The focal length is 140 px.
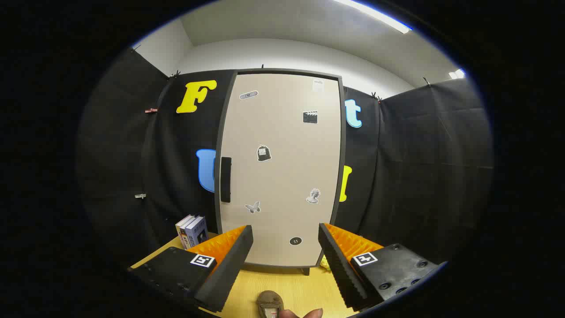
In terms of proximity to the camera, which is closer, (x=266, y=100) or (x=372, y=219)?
(x=266, y=100)

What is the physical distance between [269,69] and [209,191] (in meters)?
0.833

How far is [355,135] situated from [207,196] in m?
1.174

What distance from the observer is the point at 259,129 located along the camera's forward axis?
0.395 metres

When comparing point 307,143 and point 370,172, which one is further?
point 370,172

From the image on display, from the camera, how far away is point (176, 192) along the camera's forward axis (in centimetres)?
77.4

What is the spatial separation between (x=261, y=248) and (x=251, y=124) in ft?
1.514

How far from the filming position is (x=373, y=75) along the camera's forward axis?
3.428 feet

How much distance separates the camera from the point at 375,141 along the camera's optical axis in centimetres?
99.6

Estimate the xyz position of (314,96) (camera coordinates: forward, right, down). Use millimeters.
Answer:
(391, 87, -239)

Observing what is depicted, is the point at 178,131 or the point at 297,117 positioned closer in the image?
the point at 297,117

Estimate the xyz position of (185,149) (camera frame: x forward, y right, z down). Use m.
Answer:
(0.790, -0.664, -0.113)

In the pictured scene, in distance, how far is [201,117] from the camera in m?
0.798

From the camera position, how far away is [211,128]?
2.670ft

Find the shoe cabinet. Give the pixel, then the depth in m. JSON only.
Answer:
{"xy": [282, 177], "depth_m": 0.401}

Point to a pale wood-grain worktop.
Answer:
(289, 289)

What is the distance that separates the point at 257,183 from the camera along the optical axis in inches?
15.76

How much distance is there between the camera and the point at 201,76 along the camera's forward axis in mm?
780

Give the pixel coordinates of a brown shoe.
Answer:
[270, 304]

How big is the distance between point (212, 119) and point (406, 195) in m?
1.380
